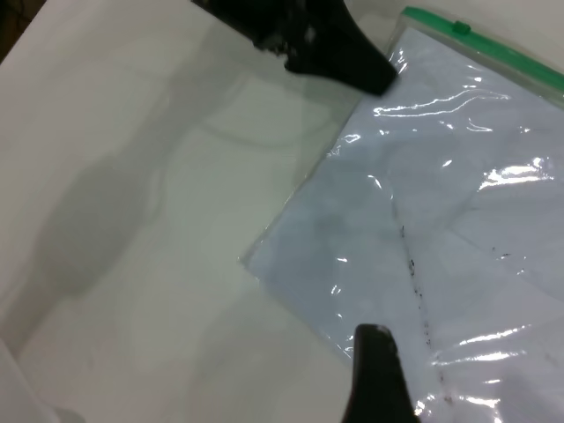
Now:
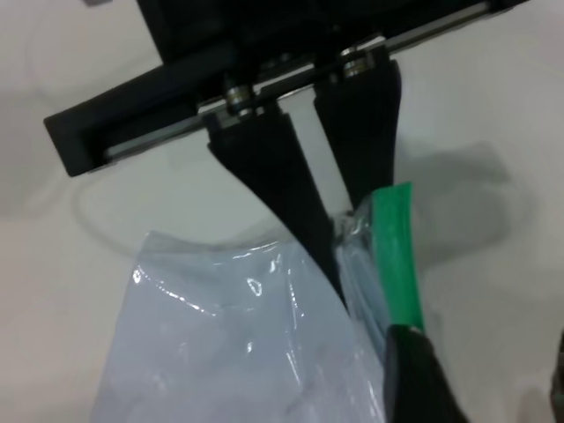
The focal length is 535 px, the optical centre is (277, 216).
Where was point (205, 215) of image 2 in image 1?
[285, 196]
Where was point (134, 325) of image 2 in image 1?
[274, 281]
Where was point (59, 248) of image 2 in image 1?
[200, 261]
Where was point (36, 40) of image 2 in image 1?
[109, 142]
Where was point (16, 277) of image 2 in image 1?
[181, 292]
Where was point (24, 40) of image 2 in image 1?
[100, 146]
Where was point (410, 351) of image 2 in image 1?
on the gripper
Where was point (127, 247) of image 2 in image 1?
[244, 239]
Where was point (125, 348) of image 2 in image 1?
[276, 297]
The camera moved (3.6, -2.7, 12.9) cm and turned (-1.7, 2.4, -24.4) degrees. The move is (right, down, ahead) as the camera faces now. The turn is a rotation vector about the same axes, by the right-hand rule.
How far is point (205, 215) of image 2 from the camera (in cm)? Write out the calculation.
In image 1: (285, 196)
Lens distortion: small
With the camera's turn undone = (285, 196) rotated by (1.7, -2.4, 24.4) degrees = (274, 181)
Disparity in x = 274 − 205 = 69 px
Pixels from centre = 274 − 277 = -3 px
Depth = (focal length × move right − pixels from centre × move ahead) / disparity = (535 × 3.6 − (-3) × 12.9) / 69 = (1926 − (-38.7)) / 69 = 1964.7 / 69 = 28.5 cm
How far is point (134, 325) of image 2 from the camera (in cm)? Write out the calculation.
In image 1: (274, 281)
Lens distortion: small
With the camera's turn undone = (274, 281) rotated by (1.7, -2.4, 24.4) degrees = (229, 254)
Disparity in x = 229 − 134 = 95 px
Pixels from centre = 229 − 277 = -48 px
Depth = (focal length × move right − pixels from centre × move ahead) / disparity = (535 × 3.6 − (-48) × 12.9) / 95 = (1926 − (-619.2)) / 95 = 2545.2 / 95 = 26.8 cm
